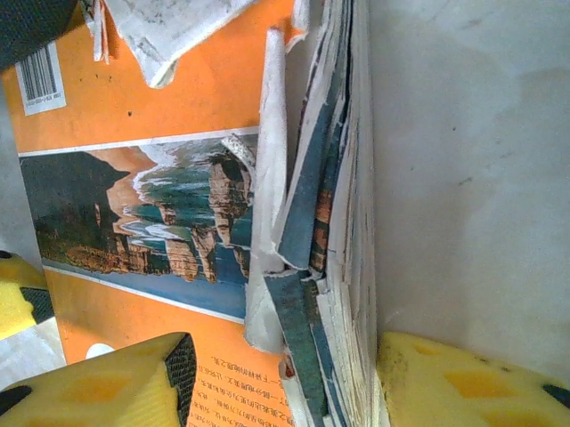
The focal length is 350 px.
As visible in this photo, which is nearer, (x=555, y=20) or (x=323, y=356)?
(x=555, y=20)

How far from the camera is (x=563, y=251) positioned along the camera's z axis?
0.068 meters

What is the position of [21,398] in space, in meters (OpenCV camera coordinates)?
(-0.046, 0.032, 0.061)

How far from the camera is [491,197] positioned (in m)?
0.072

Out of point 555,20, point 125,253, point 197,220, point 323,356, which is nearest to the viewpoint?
point 555,20

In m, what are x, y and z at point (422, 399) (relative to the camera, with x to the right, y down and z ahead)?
(0.026, 0.035, 0.066)

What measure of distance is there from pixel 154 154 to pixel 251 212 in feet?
0.130

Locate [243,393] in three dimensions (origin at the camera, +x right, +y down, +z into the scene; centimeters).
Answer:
(-1.3, 5.6, 11.1)

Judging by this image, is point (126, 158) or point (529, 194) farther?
point (126, 158)

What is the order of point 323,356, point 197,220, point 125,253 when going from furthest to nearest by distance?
point 125,253, point 197,220, point 323,356

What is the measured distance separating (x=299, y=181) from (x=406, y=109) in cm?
2.8

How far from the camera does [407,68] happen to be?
0.075 metres

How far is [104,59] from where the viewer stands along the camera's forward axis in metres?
0.111

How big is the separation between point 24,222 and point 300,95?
0.555 ft

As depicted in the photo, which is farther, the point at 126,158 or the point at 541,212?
the point at 126,158

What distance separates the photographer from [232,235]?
0.098 meters

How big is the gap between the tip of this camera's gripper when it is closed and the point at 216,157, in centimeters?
5.5

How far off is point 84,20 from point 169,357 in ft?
0.349

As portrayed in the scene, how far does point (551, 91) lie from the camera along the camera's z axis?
63 mm

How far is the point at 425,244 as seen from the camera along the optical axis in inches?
3.19

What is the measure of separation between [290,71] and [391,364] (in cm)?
7.4

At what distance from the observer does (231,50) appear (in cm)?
8.8

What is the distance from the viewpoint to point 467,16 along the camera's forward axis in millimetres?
67

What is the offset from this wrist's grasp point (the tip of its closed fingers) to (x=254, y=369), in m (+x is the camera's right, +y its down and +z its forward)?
(-0.010, 0.011, 0.013)

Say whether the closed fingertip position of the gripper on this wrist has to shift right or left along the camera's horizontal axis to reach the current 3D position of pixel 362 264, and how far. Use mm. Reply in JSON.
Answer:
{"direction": "right", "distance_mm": 18}

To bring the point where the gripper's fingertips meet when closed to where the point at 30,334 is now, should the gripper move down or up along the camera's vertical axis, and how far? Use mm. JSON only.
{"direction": "down", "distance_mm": 38}

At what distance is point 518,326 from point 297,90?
0.237 feet
